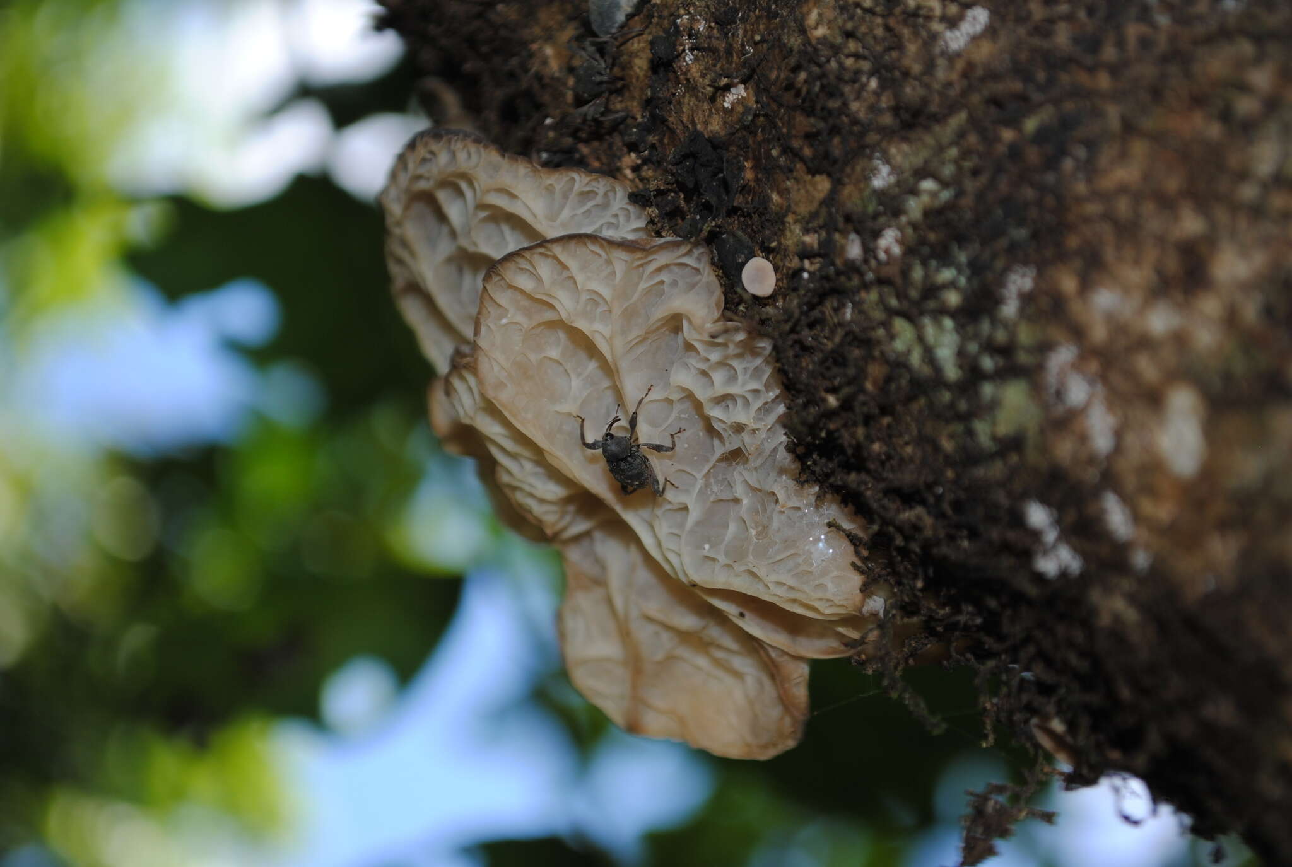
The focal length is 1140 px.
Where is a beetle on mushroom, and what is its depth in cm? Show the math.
Position in the image: (629, 453)
Endpoints: (579, 415), (663, 492)
Apparent size = sqrt((663 - 579)^2 + (492 - 415)^2) = 114 px
Physical size: about 1.2 cm
Distance from the camera = focal length * physical size / apparent size = 1140 * 1.2 / 114 = 12.0 cm
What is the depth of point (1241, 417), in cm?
8.0
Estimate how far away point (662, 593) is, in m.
0.135
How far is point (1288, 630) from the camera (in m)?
0.080
